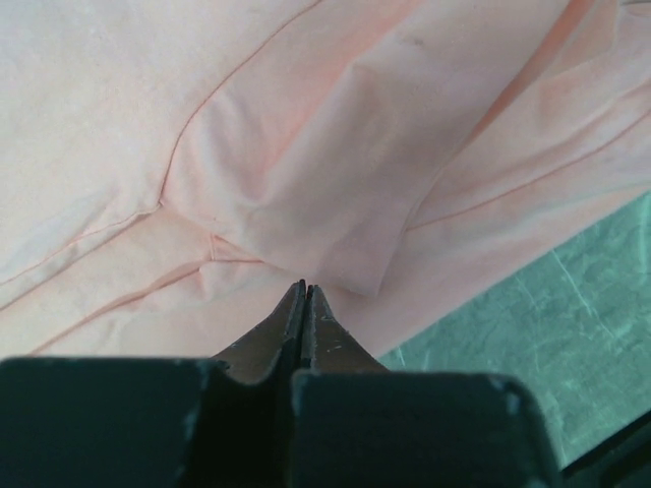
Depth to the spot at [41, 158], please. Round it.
Depth: 16 cm.
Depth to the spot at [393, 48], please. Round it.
Depth: 15 cm.
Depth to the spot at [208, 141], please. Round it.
Depth: 16 cm.
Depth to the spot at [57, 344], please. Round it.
Depth: 18 cm.
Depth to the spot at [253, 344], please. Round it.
Depth: 9 cm.
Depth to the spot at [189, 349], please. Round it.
Depth: 19 cm.
